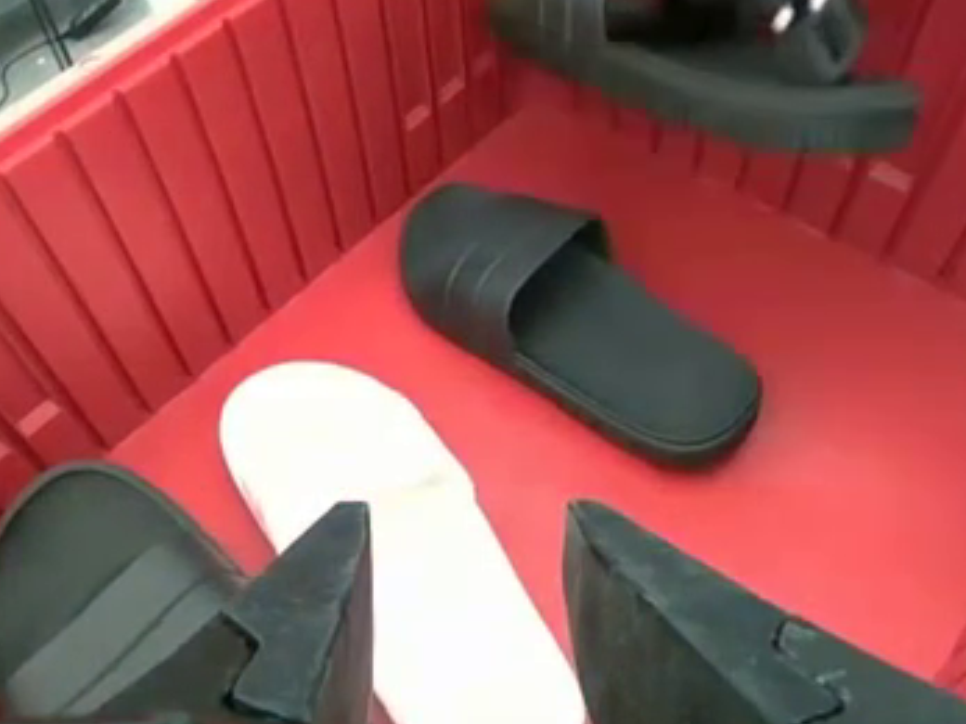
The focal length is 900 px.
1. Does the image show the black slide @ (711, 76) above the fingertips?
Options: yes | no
yes
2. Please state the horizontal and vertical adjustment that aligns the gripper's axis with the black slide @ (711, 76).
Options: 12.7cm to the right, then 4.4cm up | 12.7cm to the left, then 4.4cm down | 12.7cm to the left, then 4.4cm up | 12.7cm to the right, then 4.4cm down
12.7cm to the right, then 4.4cm up
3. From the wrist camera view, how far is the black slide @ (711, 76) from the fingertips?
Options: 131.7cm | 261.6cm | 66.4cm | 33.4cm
33.4cm
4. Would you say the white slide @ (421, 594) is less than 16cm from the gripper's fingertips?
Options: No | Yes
No
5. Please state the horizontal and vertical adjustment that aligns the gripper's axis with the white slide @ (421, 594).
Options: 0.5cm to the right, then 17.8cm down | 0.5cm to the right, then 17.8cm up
0.5cm to the right, then 17.8cm down
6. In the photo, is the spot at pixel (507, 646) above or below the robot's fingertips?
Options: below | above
below
